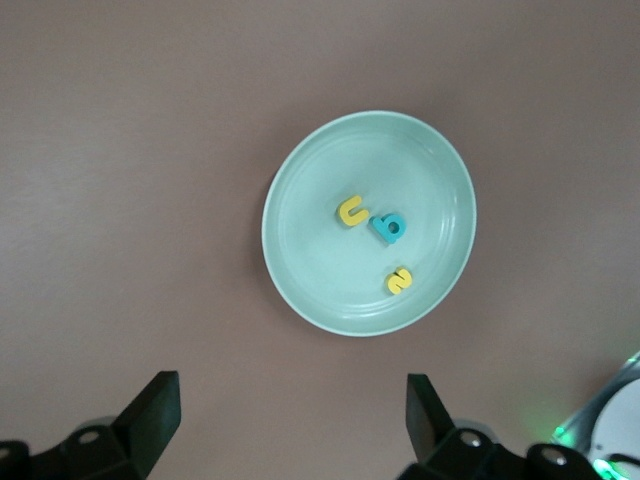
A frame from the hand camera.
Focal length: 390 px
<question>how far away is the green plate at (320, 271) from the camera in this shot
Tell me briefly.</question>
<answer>The green plate at (320, 271) appears at a camera distance of 0.353m.</answer>
